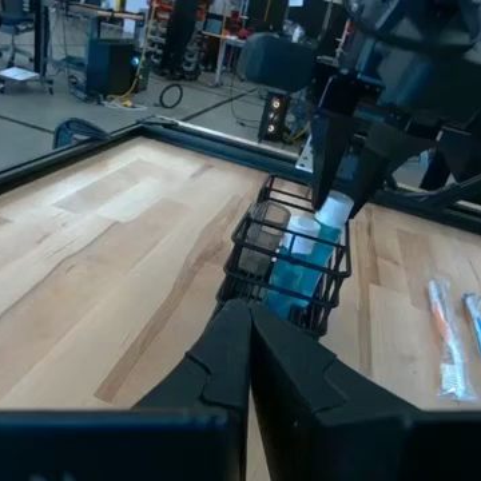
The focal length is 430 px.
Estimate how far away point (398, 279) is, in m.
0.497
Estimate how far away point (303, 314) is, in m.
0.340
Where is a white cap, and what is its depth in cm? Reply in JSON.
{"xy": [333, 214], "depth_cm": 32.2}
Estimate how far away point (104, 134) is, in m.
0.680
